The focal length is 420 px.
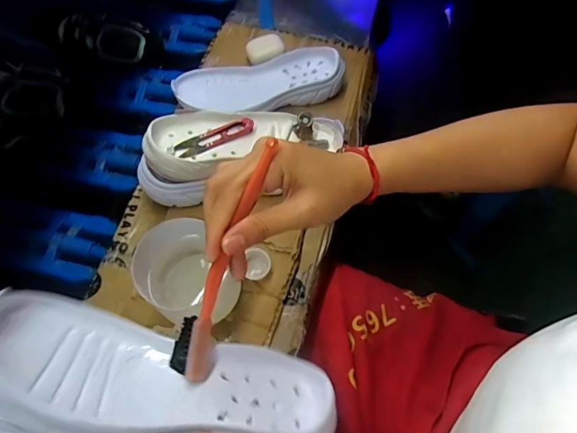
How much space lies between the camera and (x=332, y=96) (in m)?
0.604

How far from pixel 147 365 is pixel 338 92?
45.6 cm

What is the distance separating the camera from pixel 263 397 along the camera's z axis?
11.73 inches

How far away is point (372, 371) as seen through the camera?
0.458m

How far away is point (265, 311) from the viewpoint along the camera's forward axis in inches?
18.10

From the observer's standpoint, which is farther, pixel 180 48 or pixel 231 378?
pixel 180 48

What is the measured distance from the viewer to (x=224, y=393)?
0.288 m

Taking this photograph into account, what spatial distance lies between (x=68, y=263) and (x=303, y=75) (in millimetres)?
409

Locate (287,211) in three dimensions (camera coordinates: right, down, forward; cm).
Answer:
(0.0, -0.3, 27.6)

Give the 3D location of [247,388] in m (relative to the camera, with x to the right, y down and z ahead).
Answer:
(-0.029, 0.122, 0.297)

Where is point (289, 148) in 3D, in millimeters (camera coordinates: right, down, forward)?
(1, -45, 276)

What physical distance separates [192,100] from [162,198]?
0.164 m

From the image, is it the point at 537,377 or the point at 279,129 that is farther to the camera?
the point at 279,129

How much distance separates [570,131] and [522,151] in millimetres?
41

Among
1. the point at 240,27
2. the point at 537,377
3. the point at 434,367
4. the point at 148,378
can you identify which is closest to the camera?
the point at 537,377

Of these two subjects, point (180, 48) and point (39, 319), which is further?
point (180, 48)

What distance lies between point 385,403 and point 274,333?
13.4 centimetres

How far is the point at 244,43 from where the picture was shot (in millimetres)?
666

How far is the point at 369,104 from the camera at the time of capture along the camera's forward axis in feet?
2.080

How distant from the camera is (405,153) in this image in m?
0.318

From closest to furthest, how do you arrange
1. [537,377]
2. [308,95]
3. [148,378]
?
[537,377] → [148,378] → [308,95]

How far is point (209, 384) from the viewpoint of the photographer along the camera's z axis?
0.946 ft

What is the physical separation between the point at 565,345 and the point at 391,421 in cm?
22.1
